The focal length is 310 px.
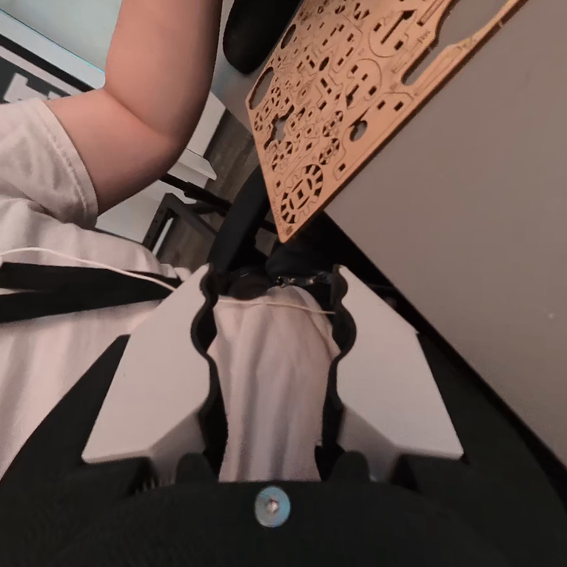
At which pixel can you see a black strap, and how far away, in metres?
(29, 281), 0.176 metres

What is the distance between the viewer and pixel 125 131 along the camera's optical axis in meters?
0.305

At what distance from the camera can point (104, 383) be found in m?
0.075

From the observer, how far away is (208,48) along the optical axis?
0.967ft

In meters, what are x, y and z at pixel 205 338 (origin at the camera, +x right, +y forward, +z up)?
(-0.026, 0.101, -0.018)

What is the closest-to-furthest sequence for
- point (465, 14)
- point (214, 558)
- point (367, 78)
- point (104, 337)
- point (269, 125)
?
1. point (214, 558)
2. point (465, 14)
3. point (367, 78)
4. point (104, 337)
5. point (269, 125)

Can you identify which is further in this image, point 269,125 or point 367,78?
point 269,125

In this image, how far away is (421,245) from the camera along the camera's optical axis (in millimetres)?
98

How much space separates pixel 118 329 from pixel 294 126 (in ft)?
0.519

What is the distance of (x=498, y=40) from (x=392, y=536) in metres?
0.133

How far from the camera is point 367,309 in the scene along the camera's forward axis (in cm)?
10.2

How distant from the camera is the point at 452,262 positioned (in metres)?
0.089

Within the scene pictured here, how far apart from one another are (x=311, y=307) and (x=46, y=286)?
16.9 cm

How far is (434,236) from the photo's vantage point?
0.313ft

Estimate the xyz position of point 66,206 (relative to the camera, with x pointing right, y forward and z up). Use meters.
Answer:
(-0.198, 0.278, 0.069)

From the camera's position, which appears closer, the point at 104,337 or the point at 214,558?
the point at 214,558

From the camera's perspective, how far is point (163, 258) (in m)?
3.093

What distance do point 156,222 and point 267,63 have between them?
58.74 inches
